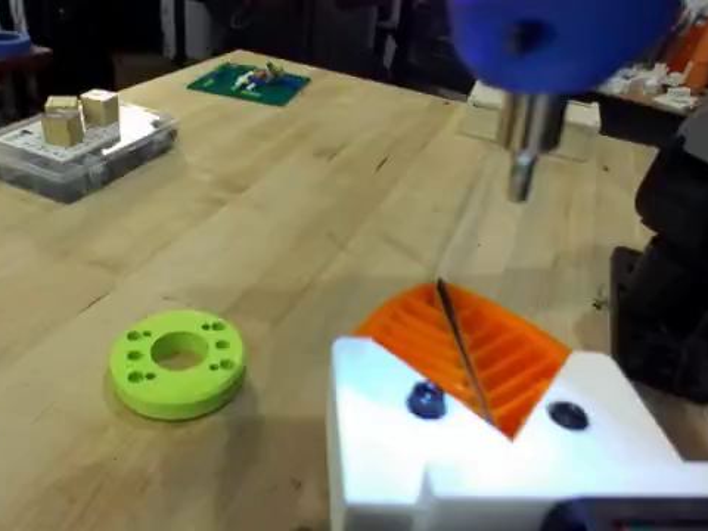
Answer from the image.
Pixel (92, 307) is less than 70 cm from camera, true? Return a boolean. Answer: True
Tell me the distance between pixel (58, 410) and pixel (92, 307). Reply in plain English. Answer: Going straight from pixel (58, 410) to pixel (92, 307) covers 100 mm.
